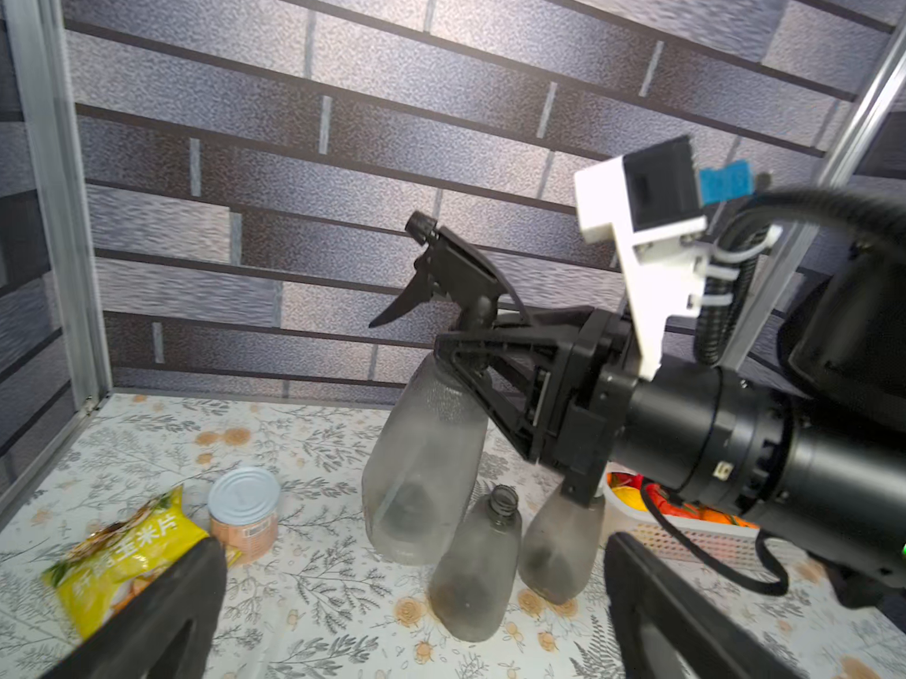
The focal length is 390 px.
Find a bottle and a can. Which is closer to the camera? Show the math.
Bottle: pixel (475, 571), depth ≈ 37.2 cm
Can: pixel (244, 497), depth ≈ 42.4 cm
Comparison: 37.2 < 42.4
Closer: bottle
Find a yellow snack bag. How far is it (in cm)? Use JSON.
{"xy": [124, 555], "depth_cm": 35.9}
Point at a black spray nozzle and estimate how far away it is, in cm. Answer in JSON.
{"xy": [456, 273], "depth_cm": 21.4}
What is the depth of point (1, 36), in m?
0.416
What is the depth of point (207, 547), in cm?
8.4
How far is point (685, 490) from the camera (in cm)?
16.2
